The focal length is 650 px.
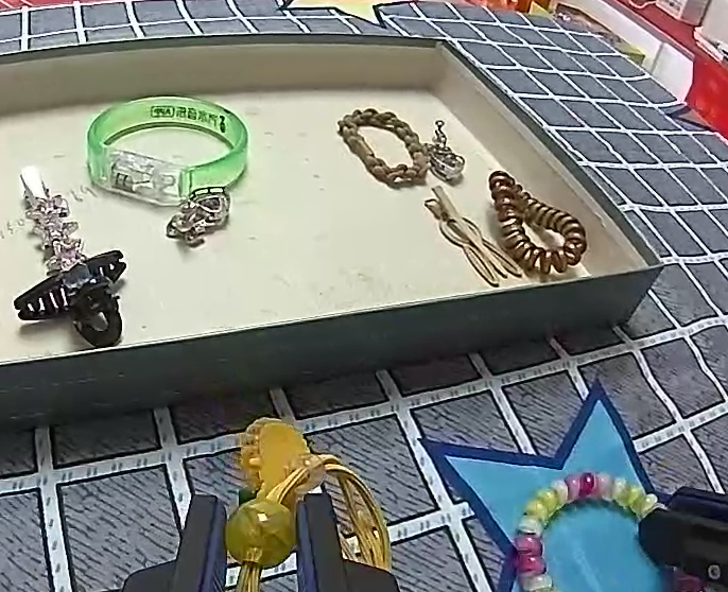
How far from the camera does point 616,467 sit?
0.737 ft

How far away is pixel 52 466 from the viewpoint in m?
0.176

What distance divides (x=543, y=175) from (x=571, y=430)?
146mm

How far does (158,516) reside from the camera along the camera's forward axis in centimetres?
17.4

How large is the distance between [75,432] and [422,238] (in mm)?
167

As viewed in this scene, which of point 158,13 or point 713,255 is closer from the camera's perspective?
point 713,255

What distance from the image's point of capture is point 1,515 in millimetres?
161

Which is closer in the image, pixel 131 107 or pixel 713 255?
pixel 131 107

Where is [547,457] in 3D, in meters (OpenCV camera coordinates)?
(0.066, 0.056, 0.221)

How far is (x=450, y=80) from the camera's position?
1.269ft

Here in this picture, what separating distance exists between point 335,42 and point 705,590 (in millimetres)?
328

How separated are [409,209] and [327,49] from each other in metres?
0.125

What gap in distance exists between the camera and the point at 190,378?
0.631ft

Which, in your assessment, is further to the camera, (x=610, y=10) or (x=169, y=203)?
(x=610, y=10)

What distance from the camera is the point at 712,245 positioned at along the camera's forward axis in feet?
1.178

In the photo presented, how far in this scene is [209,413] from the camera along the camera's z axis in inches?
7.99

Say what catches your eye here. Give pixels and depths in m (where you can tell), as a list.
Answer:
- yellow bead-and-cord bracelet (270, 532)
- brown bead bracelet (390, 142)
- brown coil hair tie (538, 238)
- green bangle (167, 142)
- teal tray (257, 365): 0.201 m

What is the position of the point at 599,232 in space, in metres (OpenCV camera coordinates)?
(0.112, -0.031, 0.296)
